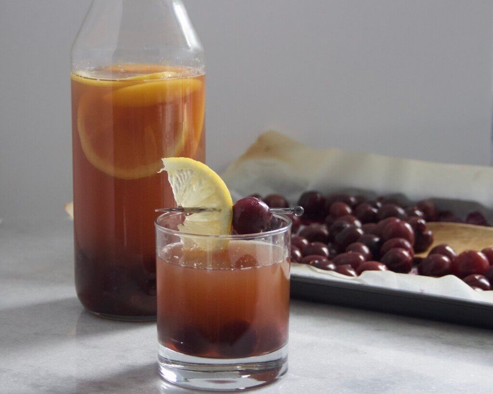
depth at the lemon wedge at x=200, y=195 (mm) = 654
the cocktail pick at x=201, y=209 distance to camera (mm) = 649
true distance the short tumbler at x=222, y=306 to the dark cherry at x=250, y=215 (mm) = 54
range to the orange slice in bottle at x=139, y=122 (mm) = 724
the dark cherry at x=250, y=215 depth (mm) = 641
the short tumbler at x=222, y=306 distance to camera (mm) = 639
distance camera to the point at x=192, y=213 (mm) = 659
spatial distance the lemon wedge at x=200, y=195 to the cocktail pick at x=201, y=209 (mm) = 10
